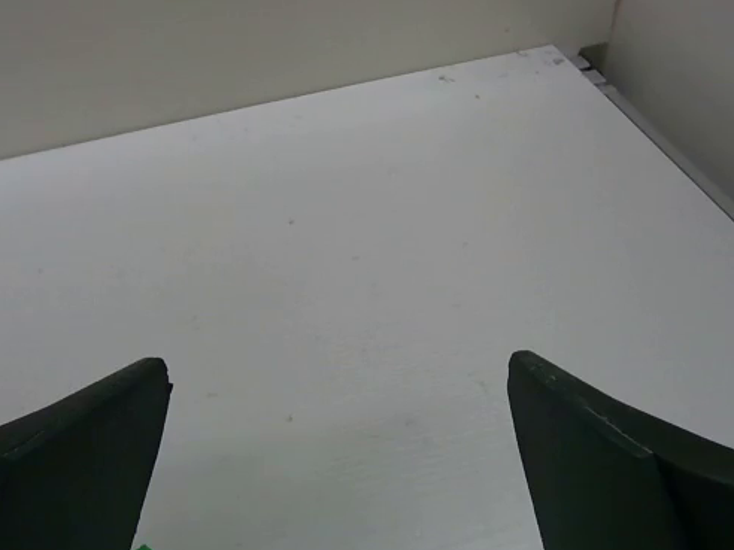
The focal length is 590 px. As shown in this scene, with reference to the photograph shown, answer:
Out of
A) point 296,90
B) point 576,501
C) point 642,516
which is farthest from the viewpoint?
point 296,90

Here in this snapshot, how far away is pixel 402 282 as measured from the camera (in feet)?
1.146

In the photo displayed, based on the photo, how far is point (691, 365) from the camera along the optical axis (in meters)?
0.288

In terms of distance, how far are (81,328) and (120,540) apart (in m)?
0.267

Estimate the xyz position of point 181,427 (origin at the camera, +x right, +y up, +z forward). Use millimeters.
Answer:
(-95, -78, 296)

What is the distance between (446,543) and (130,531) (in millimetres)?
157

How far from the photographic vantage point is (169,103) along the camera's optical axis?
0.506 meters

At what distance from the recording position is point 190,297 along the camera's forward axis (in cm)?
36.1

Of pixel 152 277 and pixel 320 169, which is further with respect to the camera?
pixel 320 169

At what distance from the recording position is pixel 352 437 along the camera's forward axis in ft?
0.922

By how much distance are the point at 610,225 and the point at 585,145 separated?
0.088m

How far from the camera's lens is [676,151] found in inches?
17.36

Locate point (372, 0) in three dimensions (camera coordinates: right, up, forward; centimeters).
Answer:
(0.4, 22.2, 48.0)

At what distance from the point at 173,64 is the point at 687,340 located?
0.424m

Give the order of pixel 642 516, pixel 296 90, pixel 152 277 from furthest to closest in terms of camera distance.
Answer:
1. pixel 296 90
2. pixel 152 277
3. pixel 642 516

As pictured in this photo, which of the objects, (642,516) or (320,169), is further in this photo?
(320,169)

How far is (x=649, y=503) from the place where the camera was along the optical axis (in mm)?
78

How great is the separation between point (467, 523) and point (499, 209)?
0.208m

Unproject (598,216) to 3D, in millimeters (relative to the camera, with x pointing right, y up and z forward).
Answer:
(145, 36, 371)

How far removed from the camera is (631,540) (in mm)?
83

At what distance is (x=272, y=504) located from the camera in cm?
26.2

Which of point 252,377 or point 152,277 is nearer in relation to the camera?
point 252,377

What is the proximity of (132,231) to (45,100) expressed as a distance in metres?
0.166
